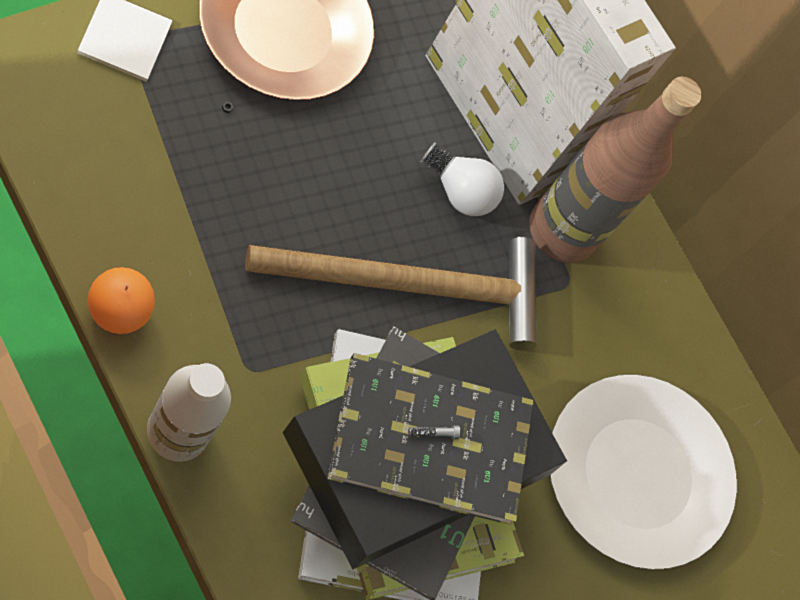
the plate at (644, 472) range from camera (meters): 1.88
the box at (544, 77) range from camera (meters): 1.81
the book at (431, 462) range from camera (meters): 1.70
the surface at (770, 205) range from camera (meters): 2.27
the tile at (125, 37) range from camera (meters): 1.89
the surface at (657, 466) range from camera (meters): 1.88
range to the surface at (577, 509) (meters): 1.83
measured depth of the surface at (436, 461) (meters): 1.70
